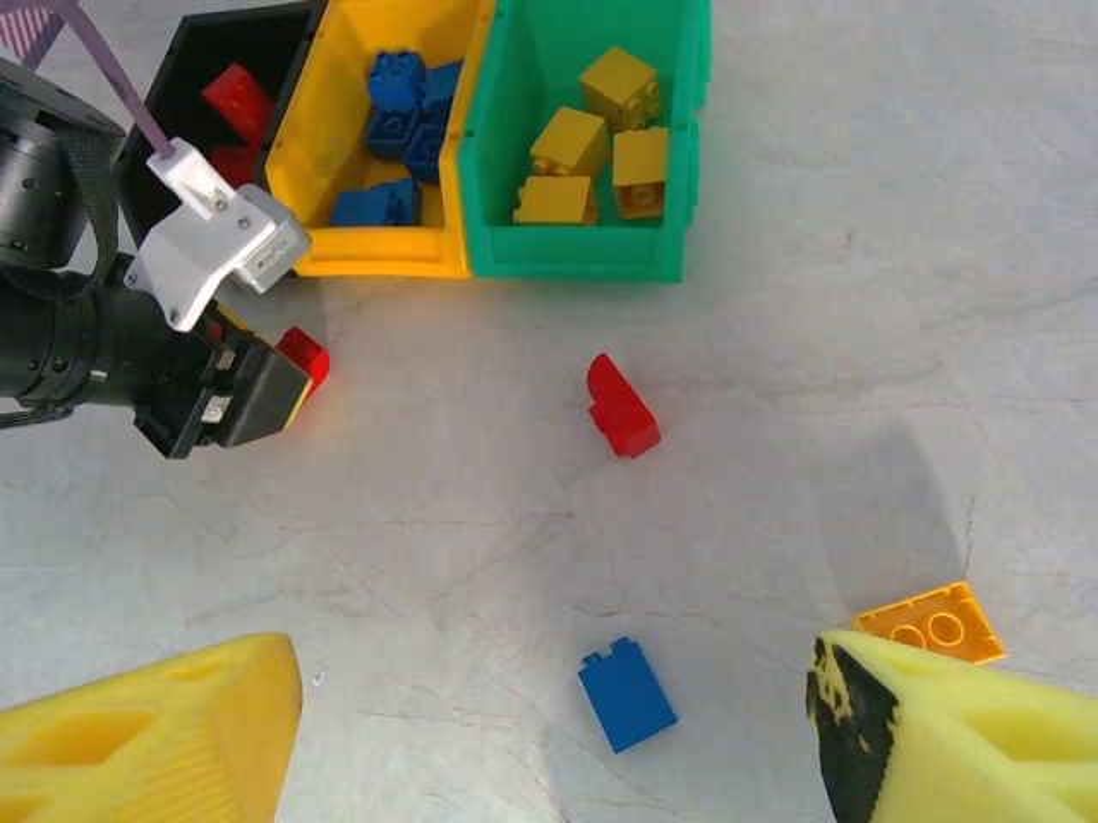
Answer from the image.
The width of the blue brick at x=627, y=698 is 3.1 cm.
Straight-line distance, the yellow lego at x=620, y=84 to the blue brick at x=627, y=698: 34.6 cm.
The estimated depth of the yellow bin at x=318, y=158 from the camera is 42.4 cm.
